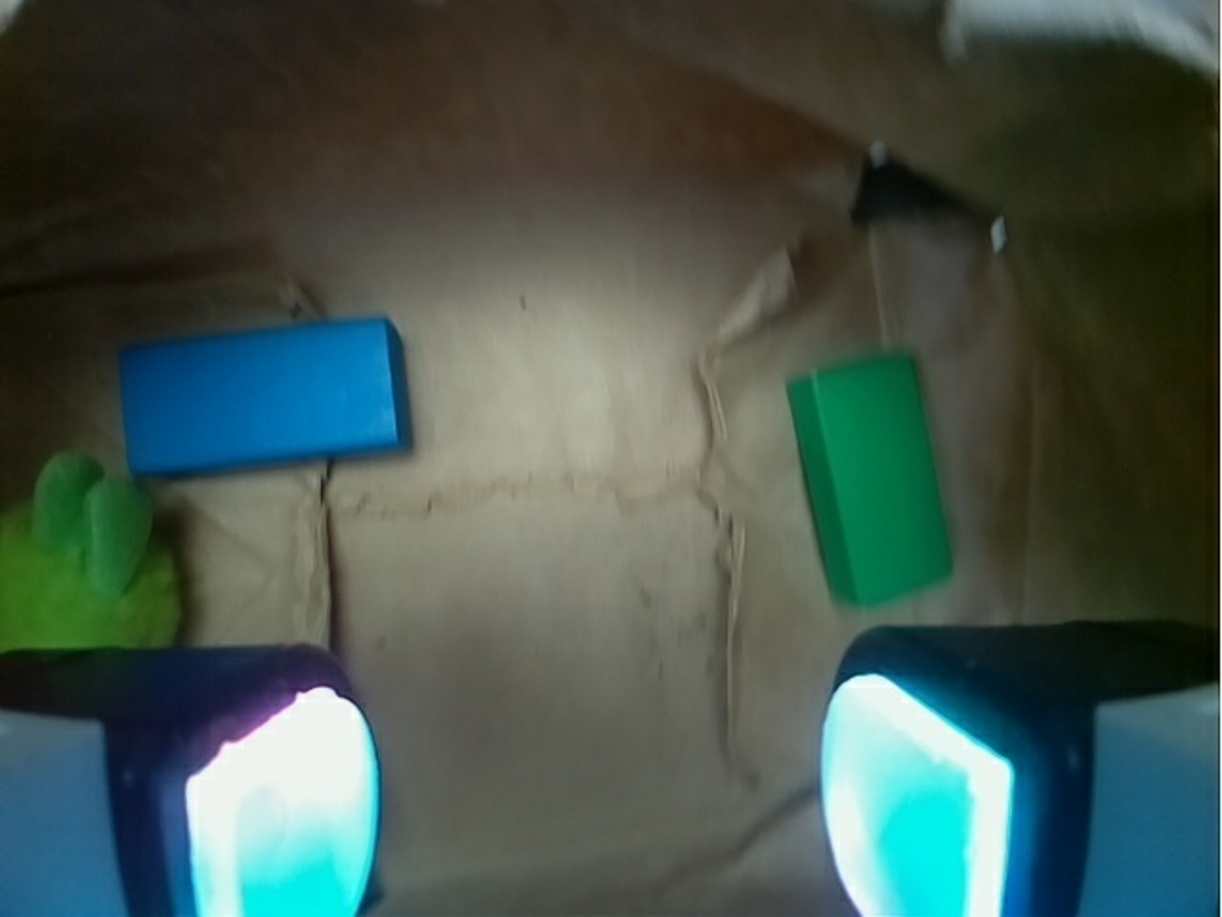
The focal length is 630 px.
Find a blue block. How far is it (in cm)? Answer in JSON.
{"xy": [264, 396], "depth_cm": 14.6}
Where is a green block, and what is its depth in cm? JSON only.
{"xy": [869, 480], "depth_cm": 16.9}
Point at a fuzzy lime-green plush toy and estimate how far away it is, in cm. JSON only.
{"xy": [79, 562], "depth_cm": 12.9}
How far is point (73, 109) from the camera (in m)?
0.15
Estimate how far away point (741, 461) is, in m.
0.17
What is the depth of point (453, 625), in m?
0.16
